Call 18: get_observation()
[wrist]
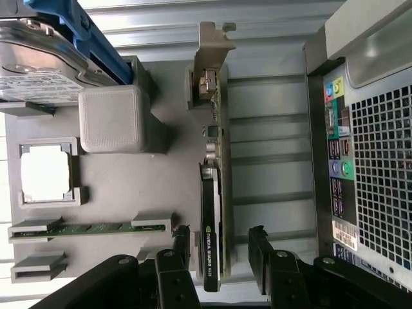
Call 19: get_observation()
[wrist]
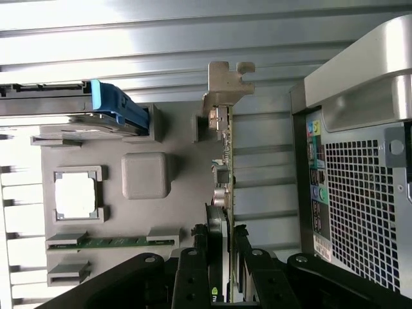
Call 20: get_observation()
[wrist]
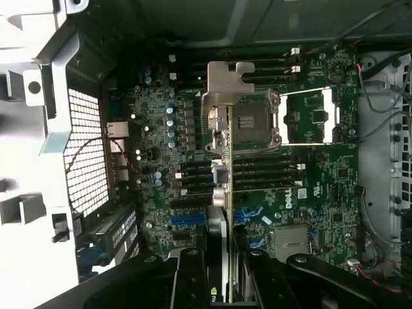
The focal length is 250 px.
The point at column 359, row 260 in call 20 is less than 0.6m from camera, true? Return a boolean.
true
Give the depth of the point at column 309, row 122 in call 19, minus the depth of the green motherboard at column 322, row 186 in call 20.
-0.04m
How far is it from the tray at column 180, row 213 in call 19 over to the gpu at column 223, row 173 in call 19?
0.16m
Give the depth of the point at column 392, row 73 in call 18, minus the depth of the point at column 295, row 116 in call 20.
-0.16m
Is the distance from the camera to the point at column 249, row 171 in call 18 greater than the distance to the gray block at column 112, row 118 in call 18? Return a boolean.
true
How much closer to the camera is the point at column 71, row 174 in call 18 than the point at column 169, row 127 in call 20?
0.08m
